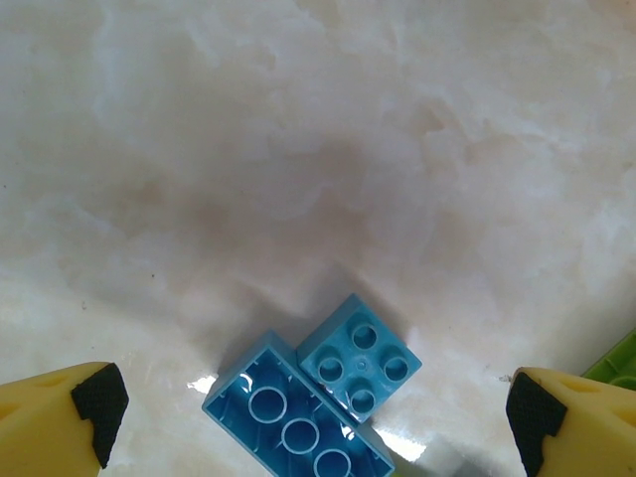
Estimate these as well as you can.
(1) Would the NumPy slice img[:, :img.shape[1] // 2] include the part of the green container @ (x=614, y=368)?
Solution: No
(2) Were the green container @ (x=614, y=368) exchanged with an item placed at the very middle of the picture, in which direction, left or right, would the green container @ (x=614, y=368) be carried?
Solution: Left
